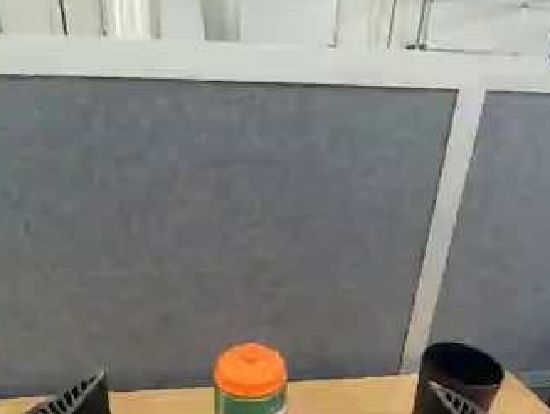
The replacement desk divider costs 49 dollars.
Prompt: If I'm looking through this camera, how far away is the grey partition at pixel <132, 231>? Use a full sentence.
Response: The camera's distance to the grey partition at pixel <132, 231> comes out to 58.3 cm.

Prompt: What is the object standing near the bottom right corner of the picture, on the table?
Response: It is a black cup-shaped container.

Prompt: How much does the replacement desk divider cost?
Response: 49 dollars

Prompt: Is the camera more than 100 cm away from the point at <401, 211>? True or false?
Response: False.

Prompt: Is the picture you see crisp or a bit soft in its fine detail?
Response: A bit soft

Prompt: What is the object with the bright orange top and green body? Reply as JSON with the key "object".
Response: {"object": "container with a lid"}

